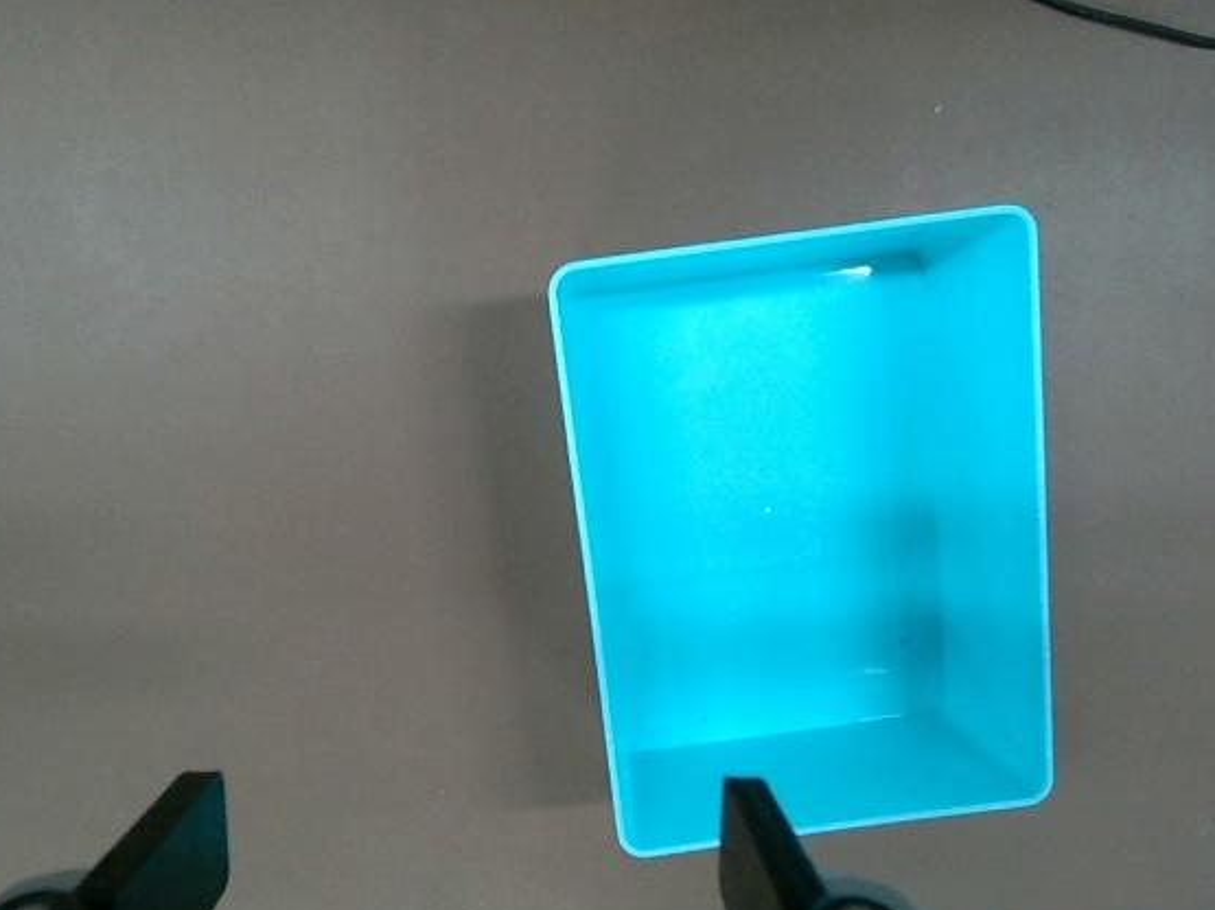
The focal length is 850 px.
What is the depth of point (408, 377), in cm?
51.2
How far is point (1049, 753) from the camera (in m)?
0.425
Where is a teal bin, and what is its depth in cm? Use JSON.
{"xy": [806, 410], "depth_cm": 51.4}
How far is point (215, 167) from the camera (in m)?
0.491
